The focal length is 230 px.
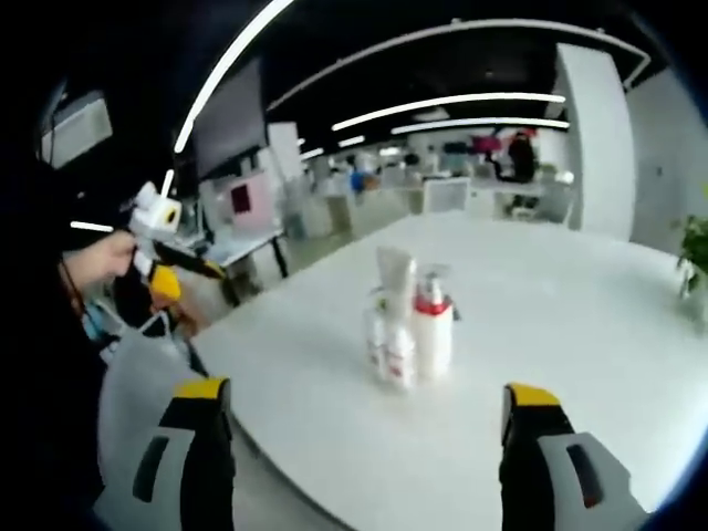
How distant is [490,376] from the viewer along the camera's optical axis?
28.2cm

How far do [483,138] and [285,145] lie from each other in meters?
3.80

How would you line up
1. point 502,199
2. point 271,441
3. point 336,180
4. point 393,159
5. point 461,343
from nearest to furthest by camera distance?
point 271,441 < point 461,343 < point 502,199 < point 336,180 < point 393,159

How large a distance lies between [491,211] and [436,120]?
2.79m

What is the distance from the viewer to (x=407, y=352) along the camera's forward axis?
262 millimetres

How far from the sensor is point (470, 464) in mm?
178

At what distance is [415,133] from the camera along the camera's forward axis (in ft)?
12.90

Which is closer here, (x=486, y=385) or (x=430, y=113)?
(x=486, y=385)

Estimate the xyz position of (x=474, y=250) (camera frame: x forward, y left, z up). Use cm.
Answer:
(69.0, -33.7, 8.4)

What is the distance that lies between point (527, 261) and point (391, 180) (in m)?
3.29

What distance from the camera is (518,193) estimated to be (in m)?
1.86

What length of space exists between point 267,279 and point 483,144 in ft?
13.96

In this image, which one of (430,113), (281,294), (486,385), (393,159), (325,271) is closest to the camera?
(486,385)

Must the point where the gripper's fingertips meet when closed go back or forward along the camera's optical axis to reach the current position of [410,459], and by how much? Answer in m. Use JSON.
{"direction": "forward", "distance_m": 0.074}

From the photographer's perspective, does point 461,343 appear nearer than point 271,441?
No

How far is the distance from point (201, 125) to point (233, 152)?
1.199 feet

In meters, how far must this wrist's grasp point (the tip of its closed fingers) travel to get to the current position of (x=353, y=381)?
0.23

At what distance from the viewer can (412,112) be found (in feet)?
12.15

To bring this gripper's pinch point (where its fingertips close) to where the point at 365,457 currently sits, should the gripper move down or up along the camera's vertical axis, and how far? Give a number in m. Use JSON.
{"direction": "down", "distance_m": 0.155}

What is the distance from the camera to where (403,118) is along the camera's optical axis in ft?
12.59

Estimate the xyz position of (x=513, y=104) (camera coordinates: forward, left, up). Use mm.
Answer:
(2873, -2761, 3266)

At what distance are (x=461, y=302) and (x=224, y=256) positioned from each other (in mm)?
723

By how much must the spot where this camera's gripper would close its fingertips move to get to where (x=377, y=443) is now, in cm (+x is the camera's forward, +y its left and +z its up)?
(10.2, 0.0, -14.4)

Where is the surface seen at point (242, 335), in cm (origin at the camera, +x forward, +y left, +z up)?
(47.6, 28.9, -13.6)

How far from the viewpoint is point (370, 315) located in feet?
0.91

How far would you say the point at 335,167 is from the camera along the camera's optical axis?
14.518 feet

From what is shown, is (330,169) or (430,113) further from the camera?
(330,169)
